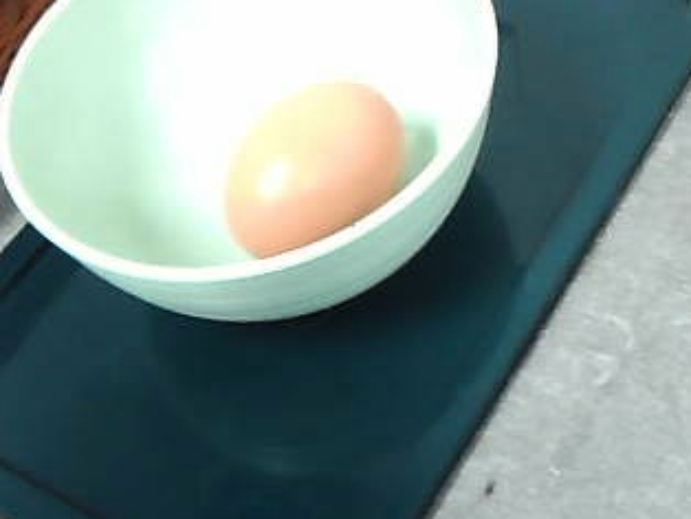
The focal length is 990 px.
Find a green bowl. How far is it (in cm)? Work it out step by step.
Location: (148, 100)
Opposite edges: (13, 60), (480, 147)
Apparent span = √((480 − 13)² + (147 − 60)²) = 475 px
True span ≈ 13.0 cm
Depth = focal length × true span ÷ apparent span = 990 × 13.0 ÷ 475 = 27.1 cm
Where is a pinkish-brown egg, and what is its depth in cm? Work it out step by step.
Location: (315, 163)
Opposite edges: (225, 207), (401, 119)
Apparent span = √((401 − 225)² + (207 − 119)²) = 197 px
True span ≈ 5.4 cm
Depth = focal length × true span ÷ apparent span = 990 × 5.4 ÷ 197 = 27.1 cm
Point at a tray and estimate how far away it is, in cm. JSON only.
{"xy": [280, 493], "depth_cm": 26.4}
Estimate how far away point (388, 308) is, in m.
0.287
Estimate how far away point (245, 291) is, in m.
0.234
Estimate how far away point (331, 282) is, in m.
0.241
